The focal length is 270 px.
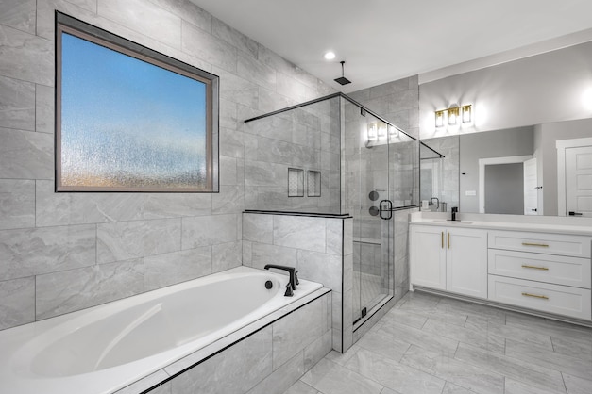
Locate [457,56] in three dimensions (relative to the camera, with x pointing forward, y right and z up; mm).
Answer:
(3141, 1875, 1640)

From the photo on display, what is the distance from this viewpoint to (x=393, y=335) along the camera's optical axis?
230cm

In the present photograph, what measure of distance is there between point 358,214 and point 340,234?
0.41 meters

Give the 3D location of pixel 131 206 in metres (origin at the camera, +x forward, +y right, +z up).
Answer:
(1.88, -1.16, -0.07)

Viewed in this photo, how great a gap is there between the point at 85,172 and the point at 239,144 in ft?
4.07

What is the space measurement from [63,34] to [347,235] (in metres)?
2.29

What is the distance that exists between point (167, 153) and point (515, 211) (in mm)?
3656

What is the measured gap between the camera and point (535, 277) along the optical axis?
8.33ft

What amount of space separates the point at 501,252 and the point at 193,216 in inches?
117

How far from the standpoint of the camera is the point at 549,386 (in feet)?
5.46

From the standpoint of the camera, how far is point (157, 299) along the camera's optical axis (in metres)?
1.83

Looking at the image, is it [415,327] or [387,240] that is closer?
[415,327]

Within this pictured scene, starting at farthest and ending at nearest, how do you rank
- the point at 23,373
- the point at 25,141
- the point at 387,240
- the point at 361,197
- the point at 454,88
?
the point at 454,88
the point at 387,240
the point at 361,197
the point at 25,141
the point at 23,373

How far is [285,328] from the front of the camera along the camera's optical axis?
1609 millimetres

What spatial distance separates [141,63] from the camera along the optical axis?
206cm

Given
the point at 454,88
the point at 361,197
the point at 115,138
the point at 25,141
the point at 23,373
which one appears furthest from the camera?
the point at 454,88

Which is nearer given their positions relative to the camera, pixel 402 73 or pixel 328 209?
pixel 328 209

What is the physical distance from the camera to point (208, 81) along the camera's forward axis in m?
2.48

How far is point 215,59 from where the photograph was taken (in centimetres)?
244

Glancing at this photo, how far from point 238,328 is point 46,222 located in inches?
49.7

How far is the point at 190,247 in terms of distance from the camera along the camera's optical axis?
7.25 ft

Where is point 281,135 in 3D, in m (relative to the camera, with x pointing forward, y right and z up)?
(2.60, -0.14, 0.60)

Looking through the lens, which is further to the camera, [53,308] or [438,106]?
[438,106]
